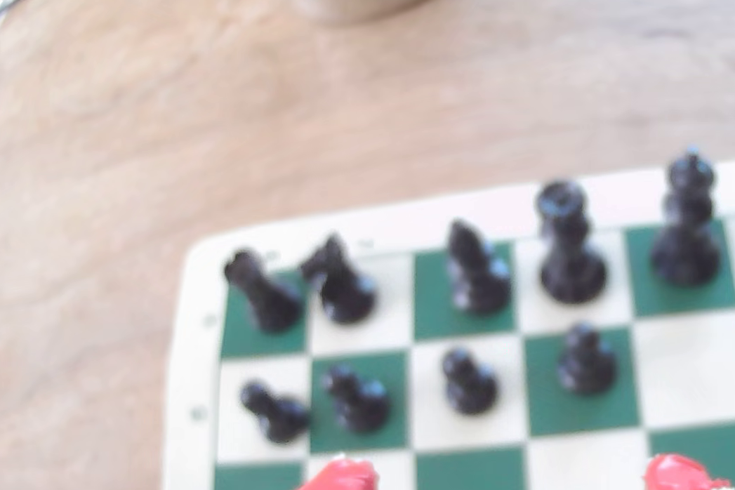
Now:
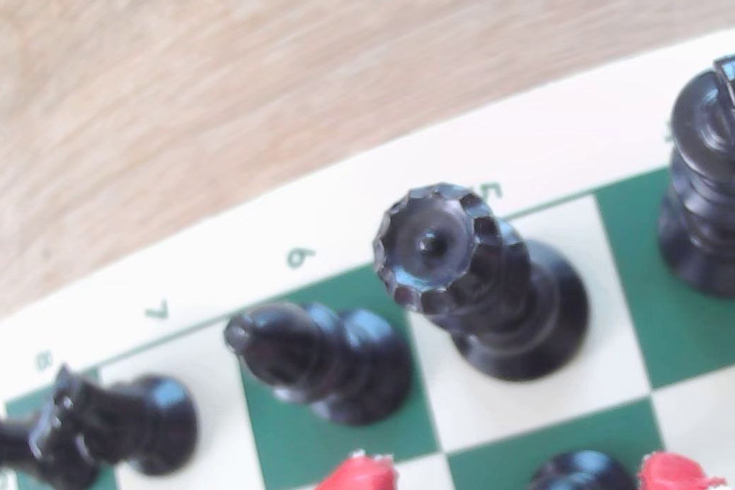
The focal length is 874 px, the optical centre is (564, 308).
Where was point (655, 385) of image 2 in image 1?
[635, 317]
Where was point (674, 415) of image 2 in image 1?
[642, 333]
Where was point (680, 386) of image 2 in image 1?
[647, 321]
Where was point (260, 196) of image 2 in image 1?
[443, 198]
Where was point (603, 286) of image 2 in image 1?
[617, 271]
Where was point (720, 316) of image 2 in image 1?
[673, 294]
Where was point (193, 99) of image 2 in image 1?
[408, 140]
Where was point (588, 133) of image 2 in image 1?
[624, 201]
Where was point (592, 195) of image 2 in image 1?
[620, 231]
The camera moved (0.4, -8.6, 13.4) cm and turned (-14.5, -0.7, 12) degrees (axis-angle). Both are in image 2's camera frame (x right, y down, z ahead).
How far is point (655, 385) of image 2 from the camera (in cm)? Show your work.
Match in image 1: (635, 317)
Lens distortion: small
Corrected for the turn = (635, 317) rotated by (14.5, 0.7, -12) degrees = (625, 76)
Shift in y = 76 - 385 = -309 px
Pixels from centre = 76 - 308 = -232 px
Depth = (focal length · move down - pixels from centre · move ahead) / shift = (874 · (-8.6) - (-232) · 13.4) / (-309) = (-7516.4 - (-3108.8)) / (-309) = -4407.6 / (-309) = 14.3 cm
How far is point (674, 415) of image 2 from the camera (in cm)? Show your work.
Match in image 1: (642, 333)
Lens distortion: small
Corrected for the turn = (642, 333) rotated by (14.5, 0.7, -12) degrees = (635, 91)
Shift in y = 91 - 415 = -324 px
Pixels from centre = 91 - 308 = -217 px
Depth = (focal length · move down - pixels from centre · move ahead) / shift = (874 · (-8.6) - (-217) · 13.4) / (-324) = (-7516.4 - (-2907.8)) / (-324) = -4608.6 / (-324) = 14.2 cm
